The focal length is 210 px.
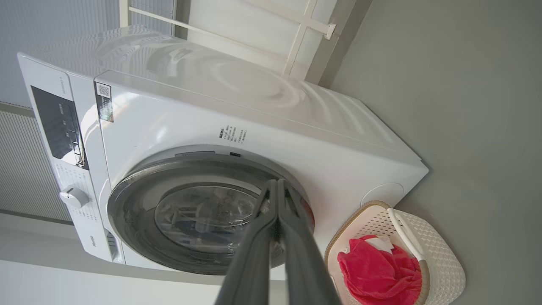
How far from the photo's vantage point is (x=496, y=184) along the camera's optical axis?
346mm

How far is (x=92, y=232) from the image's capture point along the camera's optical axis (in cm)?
53.7

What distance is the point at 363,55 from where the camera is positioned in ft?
2.791

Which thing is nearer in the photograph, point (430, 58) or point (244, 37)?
point (430, 58)

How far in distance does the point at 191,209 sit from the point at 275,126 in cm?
31.0

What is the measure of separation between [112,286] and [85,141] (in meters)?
1.521

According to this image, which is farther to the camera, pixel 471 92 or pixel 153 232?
pixel 153 232

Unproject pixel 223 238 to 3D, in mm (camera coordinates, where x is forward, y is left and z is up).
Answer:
(633, 139, -267)

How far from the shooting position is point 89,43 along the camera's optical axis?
0.441 m

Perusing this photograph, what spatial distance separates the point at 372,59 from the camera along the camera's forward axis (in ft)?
2.579

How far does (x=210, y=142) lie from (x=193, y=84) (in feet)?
0.446

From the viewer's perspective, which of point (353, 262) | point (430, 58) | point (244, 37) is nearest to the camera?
point (353, 262)

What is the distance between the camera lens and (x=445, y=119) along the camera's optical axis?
0.467 meters

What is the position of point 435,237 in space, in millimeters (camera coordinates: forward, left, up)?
(395, -327, -169)

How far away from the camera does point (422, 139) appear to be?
51.7 cm

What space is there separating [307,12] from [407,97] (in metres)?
0.711

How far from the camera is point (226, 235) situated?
62.6 cm
